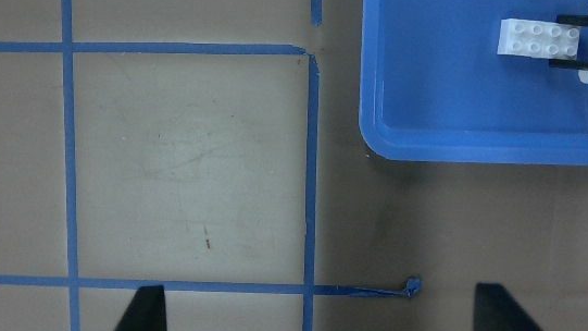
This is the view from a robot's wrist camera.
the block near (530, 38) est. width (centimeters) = 3.2
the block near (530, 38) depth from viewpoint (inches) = 17.8
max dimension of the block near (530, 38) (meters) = 0.067
